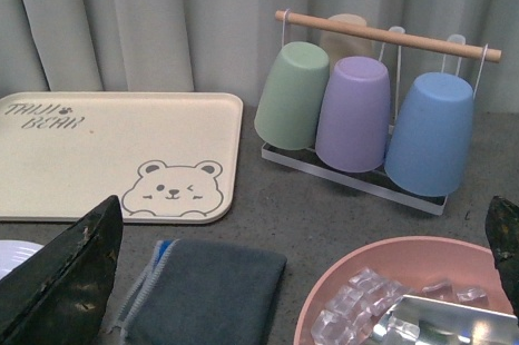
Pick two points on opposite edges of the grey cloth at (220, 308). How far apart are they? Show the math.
True span ≈ 12.4 cm
Opposite edges: (128, 300), (272, 314)
Span in pixels = √((272 - 128)² + (314 - 300)²) = 145 px
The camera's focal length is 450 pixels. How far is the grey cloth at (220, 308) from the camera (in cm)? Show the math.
Distance = focal length × true span / span in pixels = 450 × 12.4 / 145 = 38.5 cm
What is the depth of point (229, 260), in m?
0.407
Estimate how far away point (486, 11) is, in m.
0.641
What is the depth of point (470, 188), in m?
0.523
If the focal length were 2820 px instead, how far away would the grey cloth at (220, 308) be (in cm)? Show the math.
Distance = focal length × true span / span in pixels = 2820 × 12.4 / 145 = 241.2 cm
